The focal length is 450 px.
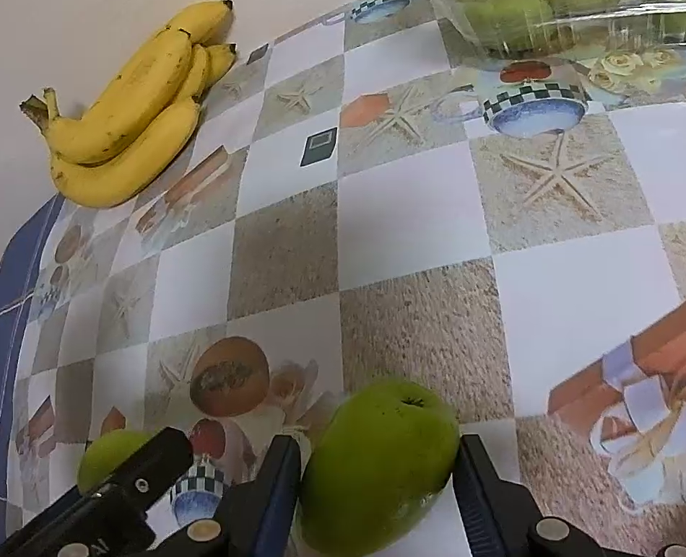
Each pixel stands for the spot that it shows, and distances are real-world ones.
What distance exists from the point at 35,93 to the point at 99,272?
0.238m

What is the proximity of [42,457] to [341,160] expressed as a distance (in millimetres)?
316

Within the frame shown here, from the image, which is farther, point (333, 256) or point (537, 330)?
point (333, 256)

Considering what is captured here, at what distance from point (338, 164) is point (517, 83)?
0.099 metres

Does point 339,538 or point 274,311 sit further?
point 274,311

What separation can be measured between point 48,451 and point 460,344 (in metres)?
0.317

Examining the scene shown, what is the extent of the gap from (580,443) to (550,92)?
0.154 meters

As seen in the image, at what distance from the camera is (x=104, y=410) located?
24.7 centimetres

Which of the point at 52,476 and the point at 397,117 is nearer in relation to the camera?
the point at 397,117

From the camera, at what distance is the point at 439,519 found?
131 millimetres

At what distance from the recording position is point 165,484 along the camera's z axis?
0.444 ft

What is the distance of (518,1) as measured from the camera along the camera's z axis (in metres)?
0.165

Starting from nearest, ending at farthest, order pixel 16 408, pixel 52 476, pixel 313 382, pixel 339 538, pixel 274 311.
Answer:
pixel 339 538
pixel 313 382
pixel 274 311
pixel 52 476
pixel 16 408

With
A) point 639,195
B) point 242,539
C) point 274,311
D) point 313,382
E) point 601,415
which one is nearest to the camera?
point 242,539

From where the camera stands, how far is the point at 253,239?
0.230 meters

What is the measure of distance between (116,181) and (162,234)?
0.088 meters

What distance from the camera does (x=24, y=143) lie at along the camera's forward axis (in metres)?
0.411

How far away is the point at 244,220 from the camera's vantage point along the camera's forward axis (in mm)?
241

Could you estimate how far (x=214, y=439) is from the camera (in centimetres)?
19.3

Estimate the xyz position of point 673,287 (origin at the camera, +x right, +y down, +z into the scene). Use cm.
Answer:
(11.3, -0.1, 12.2)

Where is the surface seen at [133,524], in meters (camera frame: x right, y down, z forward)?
(-0.057, 0.063, 0.095)

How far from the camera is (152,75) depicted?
28.0 centimetres

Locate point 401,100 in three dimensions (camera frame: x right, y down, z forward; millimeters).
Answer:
(30, -96, 222)
